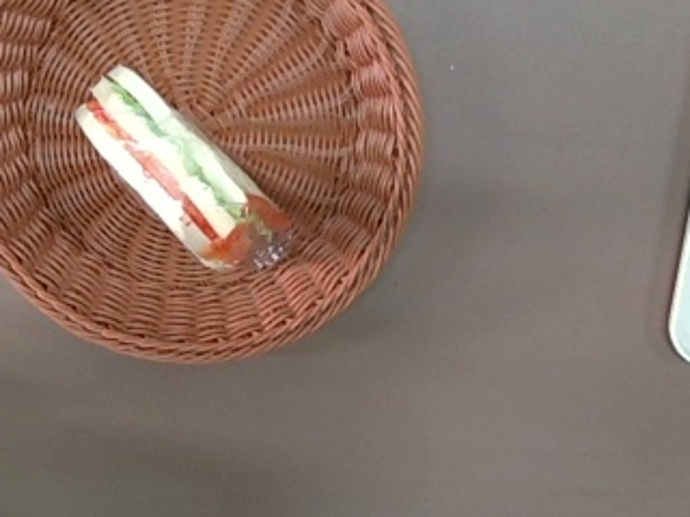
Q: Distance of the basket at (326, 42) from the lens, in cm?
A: 53.3
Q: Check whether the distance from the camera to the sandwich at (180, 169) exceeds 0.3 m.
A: yes
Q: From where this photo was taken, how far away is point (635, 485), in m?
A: 0.655
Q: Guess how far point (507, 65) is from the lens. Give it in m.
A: 0.559
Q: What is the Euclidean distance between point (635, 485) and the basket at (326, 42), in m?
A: 0.408
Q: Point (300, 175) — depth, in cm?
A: 56.0
